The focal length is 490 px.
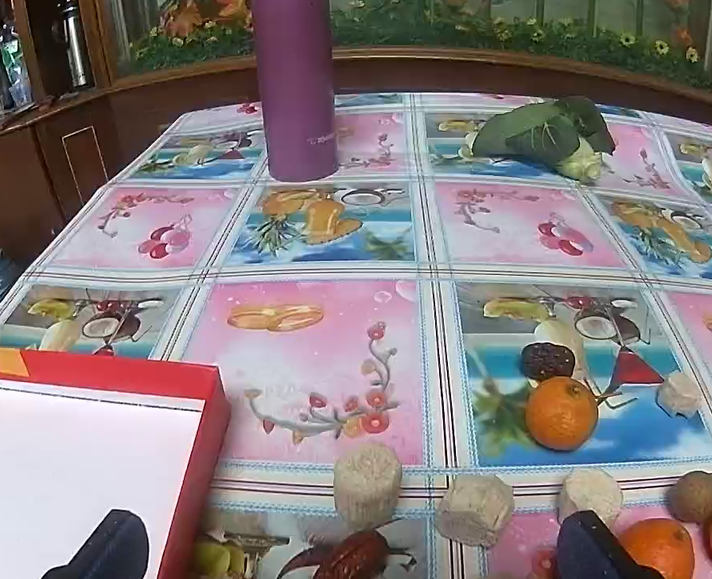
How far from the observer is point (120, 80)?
1.224 m

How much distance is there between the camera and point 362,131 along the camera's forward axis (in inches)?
19.81

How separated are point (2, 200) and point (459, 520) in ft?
5.403

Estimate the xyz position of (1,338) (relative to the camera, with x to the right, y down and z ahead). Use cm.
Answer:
(-23.0, 2.1, 25.8)

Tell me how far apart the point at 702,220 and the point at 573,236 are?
6.73 inches

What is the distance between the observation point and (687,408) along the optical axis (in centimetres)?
19.3

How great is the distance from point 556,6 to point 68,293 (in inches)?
53.32

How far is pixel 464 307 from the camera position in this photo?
0.883 ft

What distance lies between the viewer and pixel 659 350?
0.774 ft

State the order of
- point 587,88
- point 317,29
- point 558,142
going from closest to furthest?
point 317,29, point 558,142, point 587,88

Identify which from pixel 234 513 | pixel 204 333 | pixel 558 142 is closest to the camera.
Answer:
pixel 234 513

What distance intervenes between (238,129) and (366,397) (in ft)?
1.380

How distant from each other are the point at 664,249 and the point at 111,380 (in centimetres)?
37.7

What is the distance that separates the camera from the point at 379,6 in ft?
3.832

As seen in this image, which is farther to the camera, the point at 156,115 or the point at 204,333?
the point at 156,115

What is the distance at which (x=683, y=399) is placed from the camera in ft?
0.631

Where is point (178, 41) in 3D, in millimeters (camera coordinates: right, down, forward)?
(-486, -719, 1197)

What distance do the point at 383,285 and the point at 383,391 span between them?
0.267 feet

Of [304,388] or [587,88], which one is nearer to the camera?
[304,388]

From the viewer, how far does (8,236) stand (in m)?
1.342

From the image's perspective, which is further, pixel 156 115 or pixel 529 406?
pixel 156 115

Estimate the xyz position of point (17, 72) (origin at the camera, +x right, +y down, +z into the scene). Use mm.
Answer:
(-1082, -766, 1211)

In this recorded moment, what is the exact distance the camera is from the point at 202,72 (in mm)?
1179
